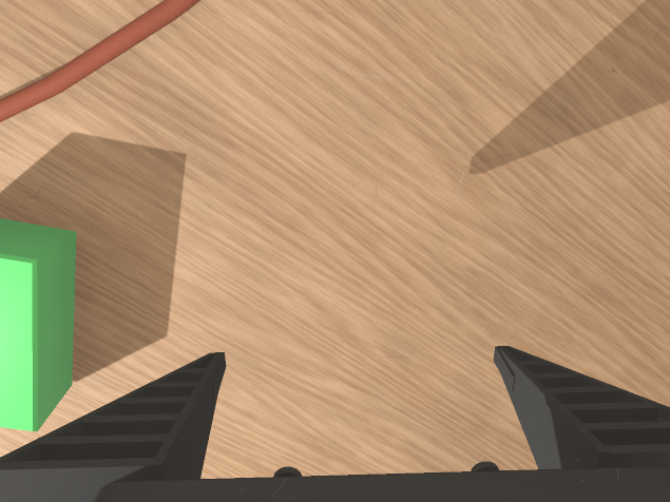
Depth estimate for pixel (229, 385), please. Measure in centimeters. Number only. 20.4
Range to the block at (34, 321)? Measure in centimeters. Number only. 15.8
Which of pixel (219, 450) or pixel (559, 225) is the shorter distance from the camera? pixel (559, 225)
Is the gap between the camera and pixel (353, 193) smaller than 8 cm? No.
